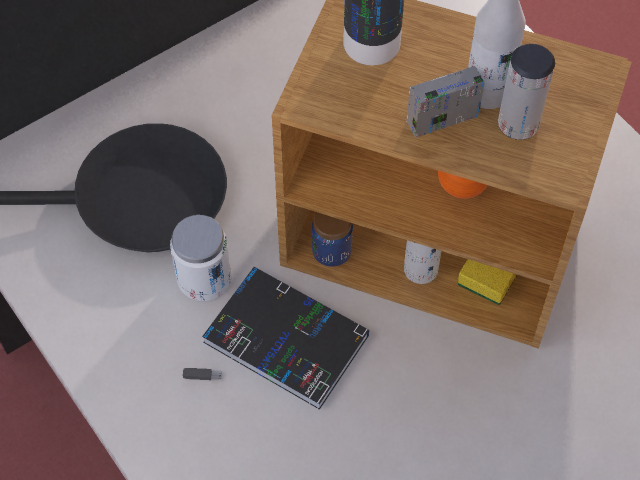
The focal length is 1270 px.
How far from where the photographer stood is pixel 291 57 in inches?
85.85

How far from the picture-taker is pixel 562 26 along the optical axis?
3056 mm

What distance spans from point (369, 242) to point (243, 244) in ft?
0.65

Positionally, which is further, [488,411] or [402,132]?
[488,411]

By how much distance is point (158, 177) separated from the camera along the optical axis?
80.75 inches

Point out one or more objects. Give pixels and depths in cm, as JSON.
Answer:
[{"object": "plug", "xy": [201, 374], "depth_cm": 186.6}, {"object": "box", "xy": [444, 101], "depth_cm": 156.8}]

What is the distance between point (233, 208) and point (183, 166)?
115 millimetres

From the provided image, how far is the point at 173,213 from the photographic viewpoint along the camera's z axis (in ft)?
6.62

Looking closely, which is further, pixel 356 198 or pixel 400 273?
pixel 400 273

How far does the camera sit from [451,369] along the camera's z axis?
6.180ft

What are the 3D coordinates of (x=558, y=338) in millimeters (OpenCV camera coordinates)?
(360, 149, 1909)

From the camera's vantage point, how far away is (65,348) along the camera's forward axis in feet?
6.24

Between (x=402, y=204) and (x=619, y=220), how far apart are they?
0.42 metres

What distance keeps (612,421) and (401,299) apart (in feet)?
1.18

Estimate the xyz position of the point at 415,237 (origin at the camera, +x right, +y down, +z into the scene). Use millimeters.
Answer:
(133, -3, 1762)

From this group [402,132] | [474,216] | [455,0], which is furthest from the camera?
[455,0]

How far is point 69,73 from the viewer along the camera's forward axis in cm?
207.8

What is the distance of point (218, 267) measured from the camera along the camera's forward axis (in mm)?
1868
